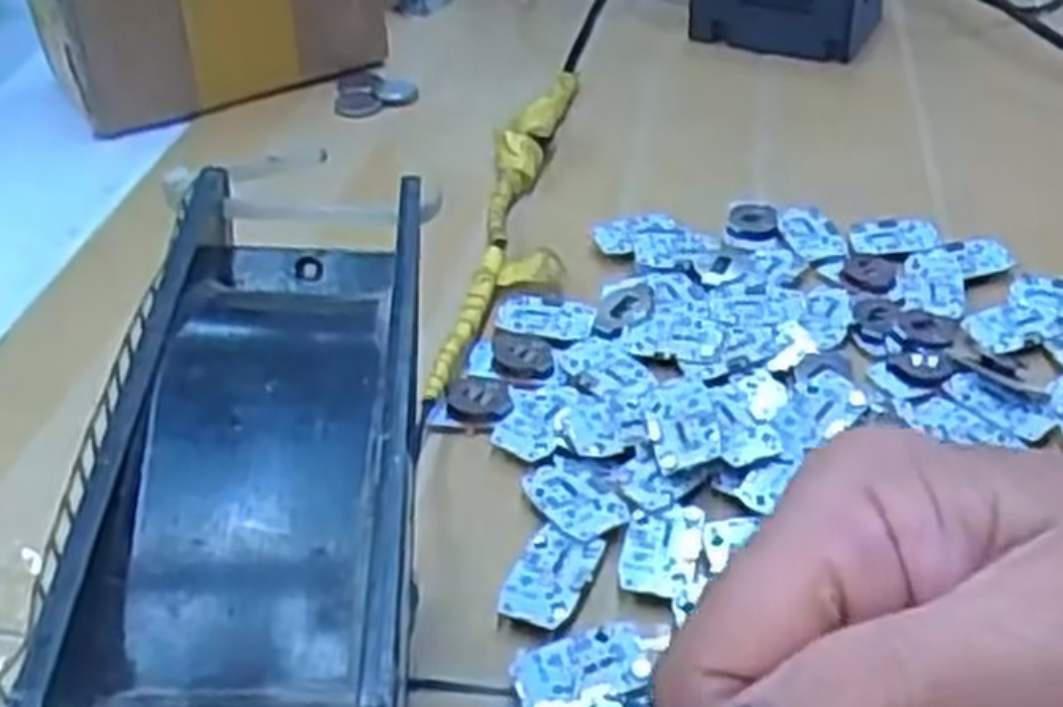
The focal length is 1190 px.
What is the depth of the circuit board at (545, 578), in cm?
28.2
